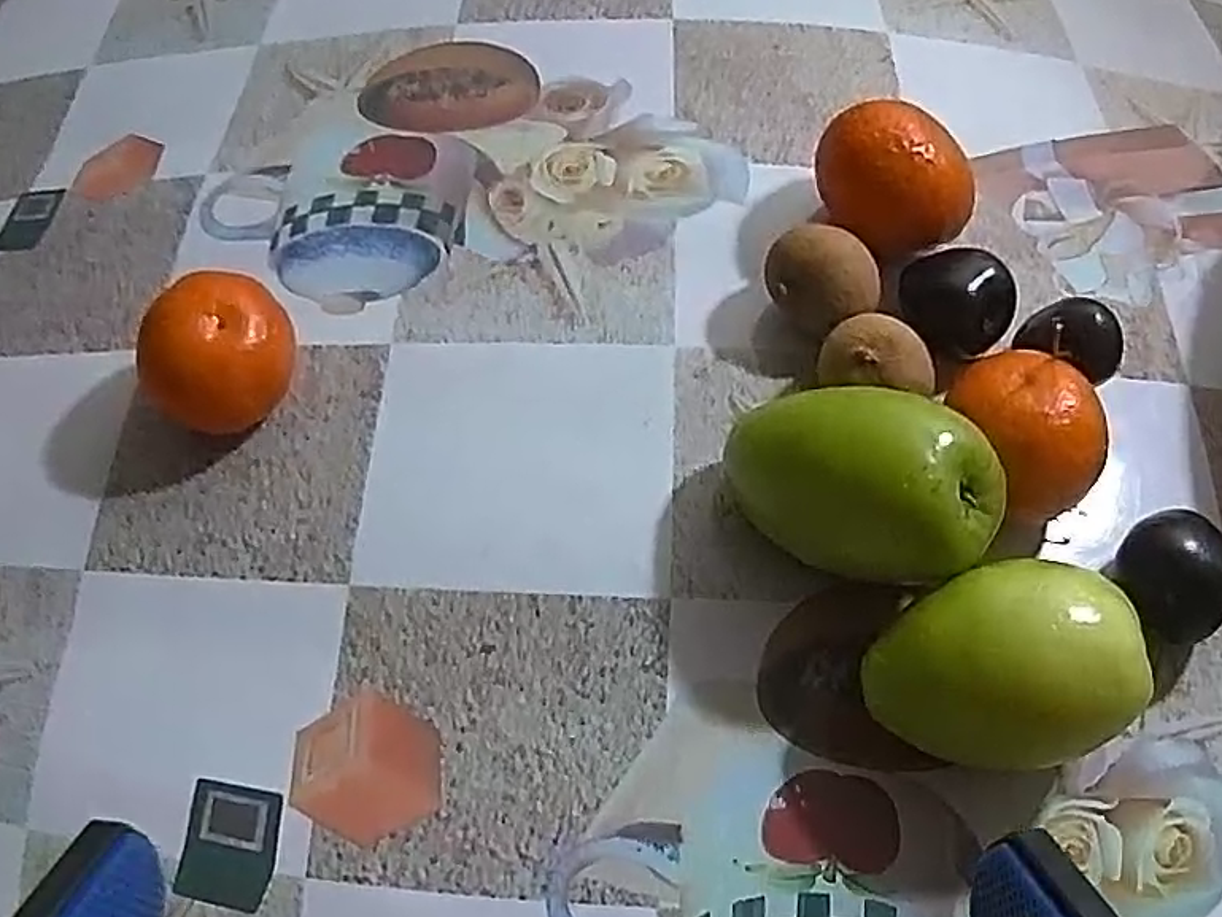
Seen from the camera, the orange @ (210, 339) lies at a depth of 19.8 centimetres.
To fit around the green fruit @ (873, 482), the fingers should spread 3.5 centimetres.
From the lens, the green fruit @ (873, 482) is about 16.6 centimetres away.
